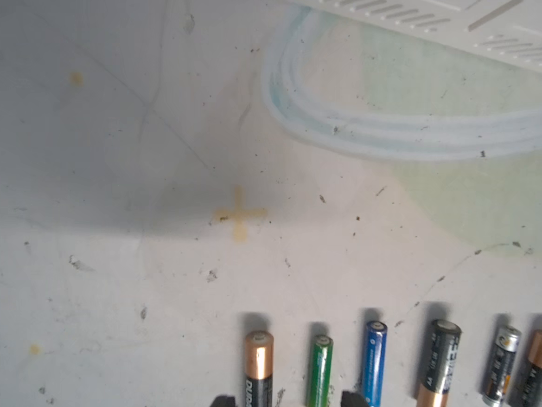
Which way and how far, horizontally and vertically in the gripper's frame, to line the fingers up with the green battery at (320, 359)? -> The gripper should go 15 millimetres right and 38 millimetres down.
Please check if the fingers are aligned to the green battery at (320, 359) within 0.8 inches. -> No
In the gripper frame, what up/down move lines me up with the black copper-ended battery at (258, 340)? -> Go 26 millimetres down.
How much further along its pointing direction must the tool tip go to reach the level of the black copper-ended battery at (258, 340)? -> That'd be 46 millimetres.
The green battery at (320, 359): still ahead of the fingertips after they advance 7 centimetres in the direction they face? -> No
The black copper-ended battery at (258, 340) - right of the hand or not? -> No
